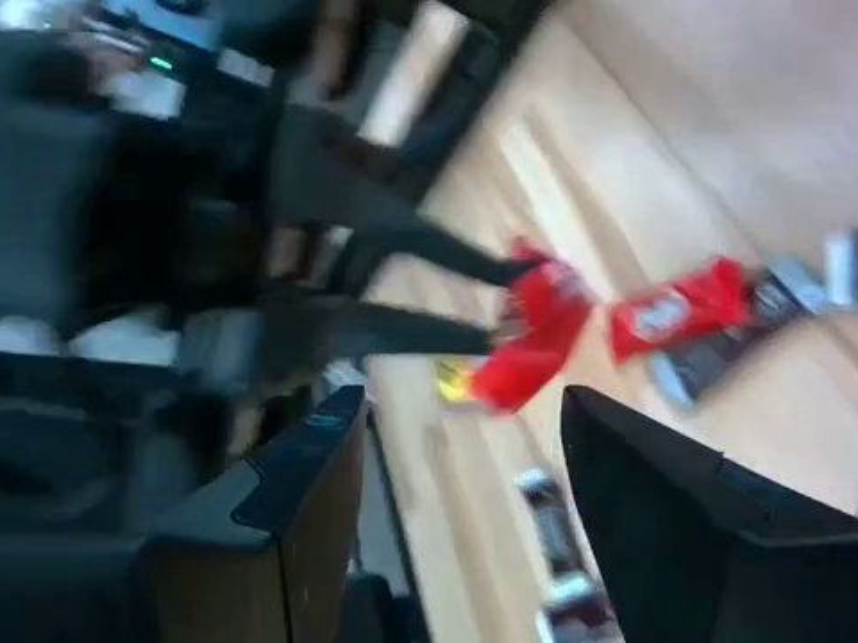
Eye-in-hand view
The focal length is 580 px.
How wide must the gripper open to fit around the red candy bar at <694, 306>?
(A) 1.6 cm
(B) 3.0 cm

B

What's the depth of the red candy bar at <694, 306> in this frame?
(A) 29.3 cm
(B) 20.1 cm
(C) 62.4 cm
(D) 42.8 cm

A

